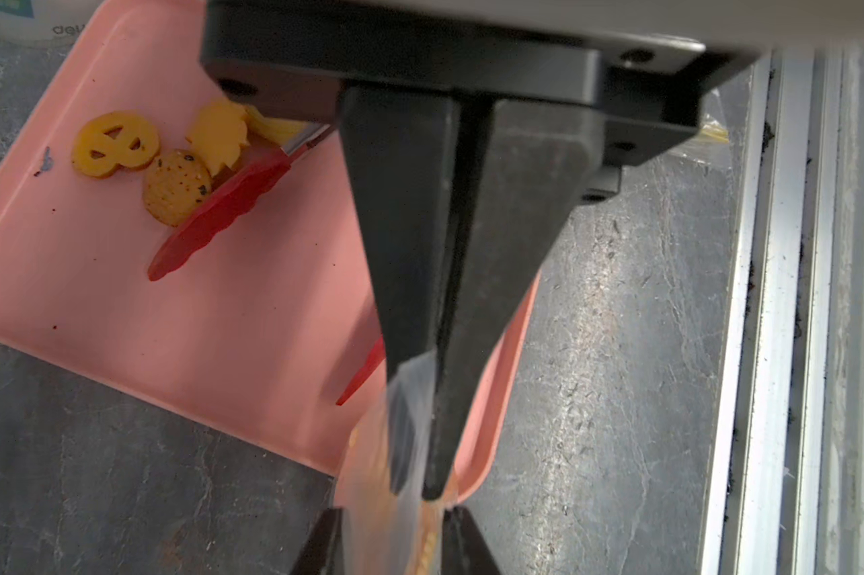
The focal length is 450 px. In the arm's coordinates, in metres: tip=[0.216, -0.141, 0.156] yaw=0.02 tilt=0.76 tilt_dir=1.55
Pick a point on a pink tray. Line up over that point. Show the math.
Pink tray: at (238, 342)
Going straight down, the gripper lands at: (384, 465)
Offset right in the picture ≈ -0.080 m
Offset up in the picture ≈ 0.061 m
Picture right, in the arm's axes = (cos(yaw), sin(yaw)) = (cos(0.02), sin(0.02)) = (1.000, 0.020)
Picture up, in the arm's axes = (-sin(yaw), cos(yaw)) = (-0.020, 1.000)
Move = offset right × picture right + offset up × picture up = -0.080 × (1.000, 0.020) + 0.061 × (-0.020, 1.000) = (-0.081, 0.059) m
Target = tip + move = (0.216, -0.141) + (-0.081, 0.059) = (0.135, -0.082) m
Length of the move = √((-0.081)² + 0.059²) = 0.100 m
Lined up before moving (within 0.02 m)? 0.100 ≥ 0.02, so no
